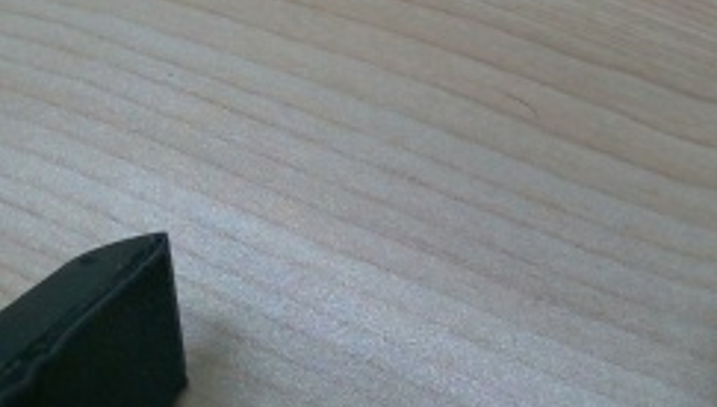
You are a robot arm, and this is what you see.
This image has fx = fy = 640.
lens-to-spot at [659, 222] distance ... 10.1 cm
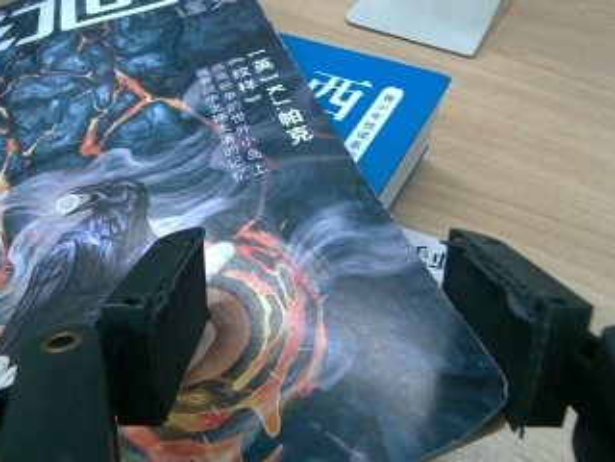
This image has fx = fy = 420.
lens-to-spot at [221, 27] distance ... 17.4 cm
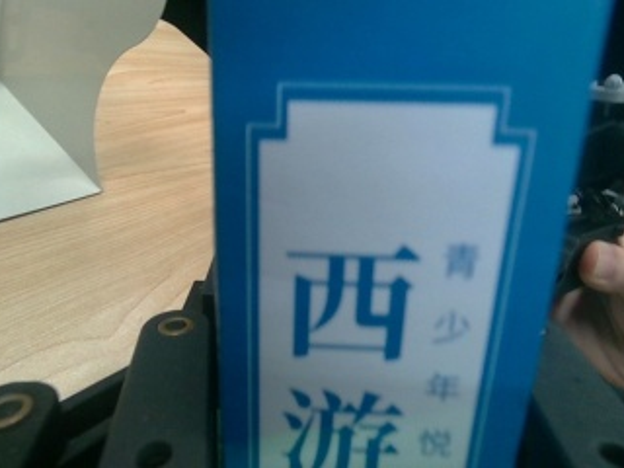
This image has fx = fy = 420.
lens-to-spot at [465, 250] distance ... 5.3 cm
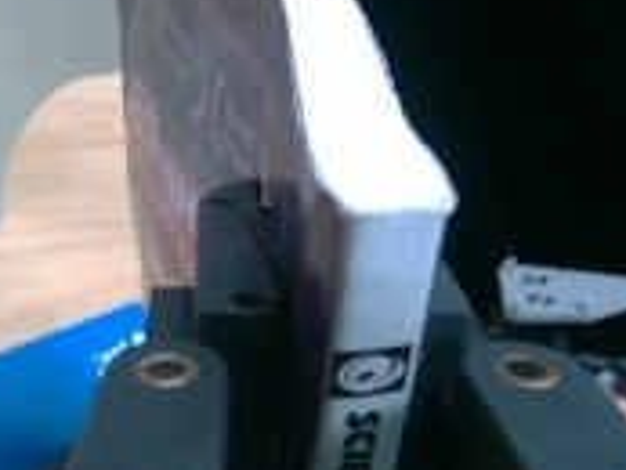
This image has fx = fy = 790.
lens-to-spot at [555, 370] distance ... 7.7 cm
